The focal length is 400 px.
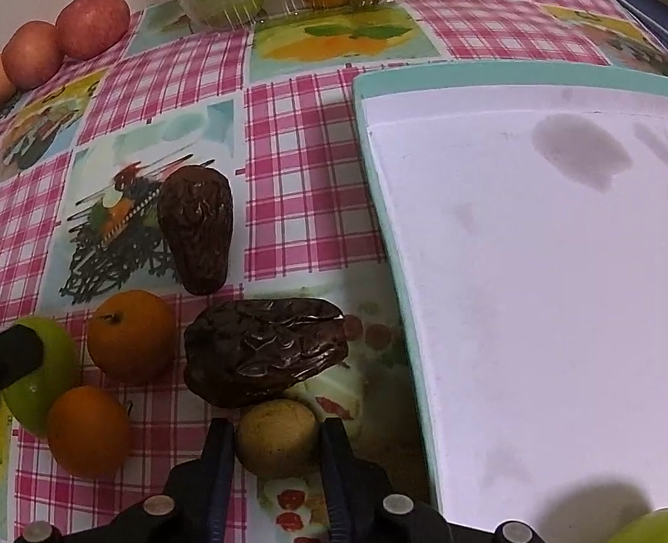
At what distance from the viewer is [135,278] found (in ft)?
0.552

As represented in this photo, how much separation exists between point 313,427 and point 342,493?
34 millimetres

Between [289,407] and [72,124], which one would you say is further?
[72,124]

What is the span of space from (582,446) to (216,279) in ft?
0.492

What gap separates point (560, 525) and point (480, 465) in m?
0.039

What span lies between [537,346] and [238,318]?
10.5 centimetres

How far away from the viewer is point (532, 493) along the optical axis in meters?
0.107

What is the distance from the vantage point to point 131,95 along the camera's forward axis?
0.237 metres

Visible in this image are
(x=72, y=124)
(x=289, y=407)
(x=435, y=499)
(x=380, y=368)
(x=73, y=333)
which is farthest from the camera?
(x=72, y=124)

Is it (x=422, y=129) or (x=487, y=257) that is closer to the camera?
(x=487, y=257)

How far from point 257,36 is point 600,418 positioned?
297 mm

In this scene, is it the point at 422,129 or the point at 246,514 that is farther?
the point at 422,129

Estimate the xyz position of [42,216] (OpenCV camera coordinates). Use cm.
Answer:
(-17.9, -4.2, 20.2)

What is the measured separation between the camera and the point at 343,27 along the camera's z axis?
23.9cm

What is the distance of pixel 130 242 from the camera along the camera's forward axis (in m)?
0.179

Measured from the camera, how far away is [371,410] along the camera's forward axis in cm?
13.1

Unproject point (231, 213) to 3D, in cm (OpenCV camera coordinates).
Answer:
(-4.1, -2.4, 15.8)

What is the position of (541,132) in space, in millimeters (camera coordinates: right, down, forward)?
(105, -72, 174)

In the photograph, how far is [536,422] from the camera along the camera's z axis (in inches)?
4.64

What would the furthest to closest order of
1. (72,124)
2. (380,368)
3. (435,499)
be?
(72,124), (380,368), (435,499)

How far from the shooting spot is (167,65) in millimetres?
249

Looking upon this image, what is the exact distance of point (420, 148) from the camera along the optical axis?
17.4cm

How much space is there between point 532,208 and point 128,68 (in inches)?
11.85
